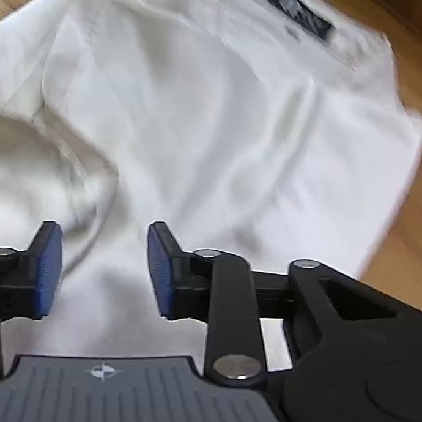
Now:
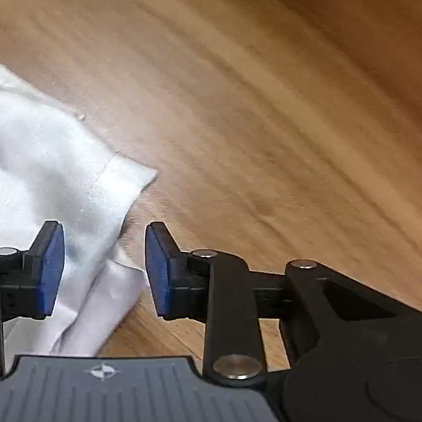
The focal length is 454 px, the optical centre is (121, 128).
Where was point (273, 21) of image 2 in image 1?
out of view
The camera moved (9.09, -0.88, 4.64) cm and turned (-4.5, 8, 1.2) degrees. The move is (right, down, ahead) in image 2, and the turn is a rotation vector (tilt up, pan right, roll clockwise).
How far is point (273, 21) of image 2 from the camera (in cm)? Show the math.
Match in image 1: out of view, so can't triangulate
Depth by eye ≈ 24.6 cm
